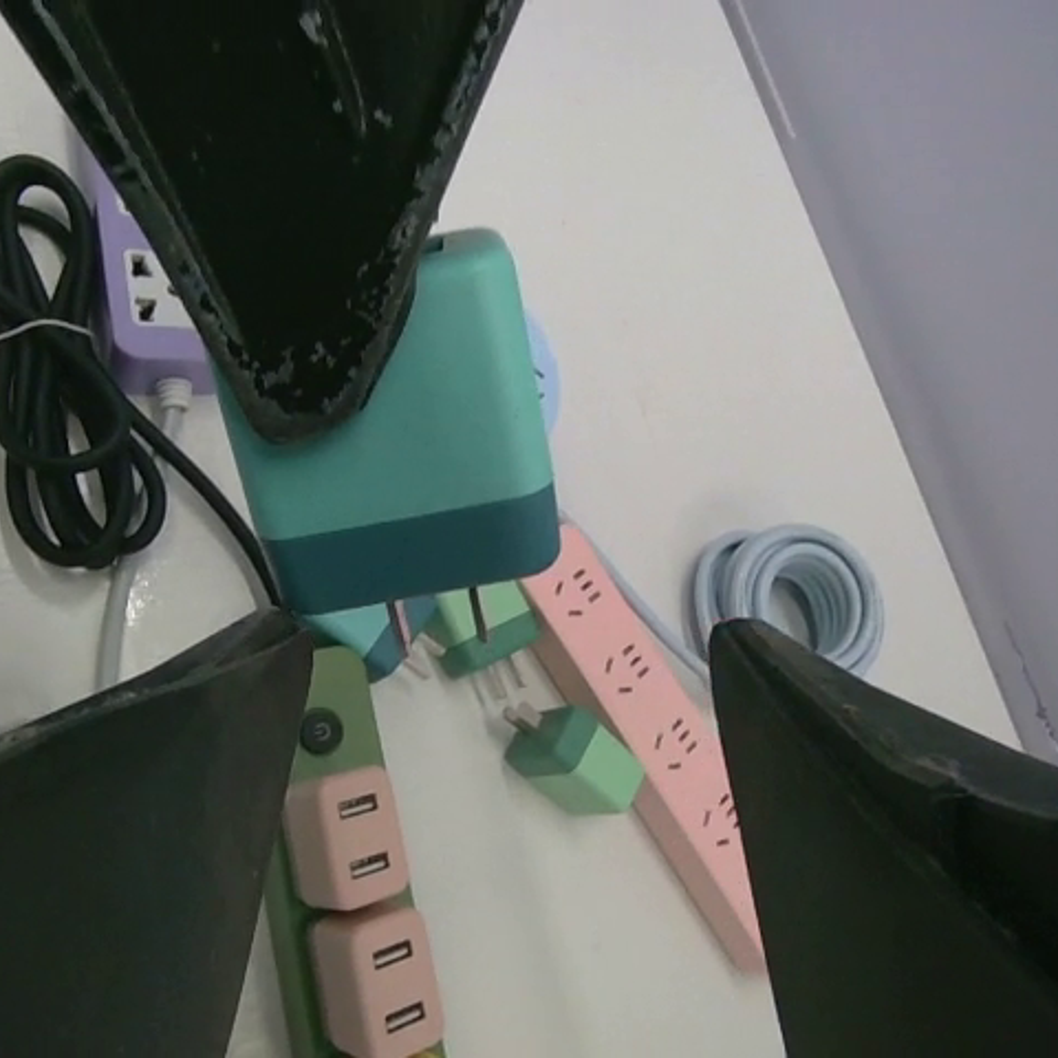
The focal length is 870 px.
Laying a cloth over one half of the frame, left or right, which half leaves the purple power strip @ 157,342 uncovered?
right
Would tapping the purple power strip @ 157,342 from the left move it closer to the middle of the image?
yes
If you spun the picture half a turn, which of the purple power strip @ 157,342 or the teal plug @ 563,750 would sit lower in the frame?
the purple power strip
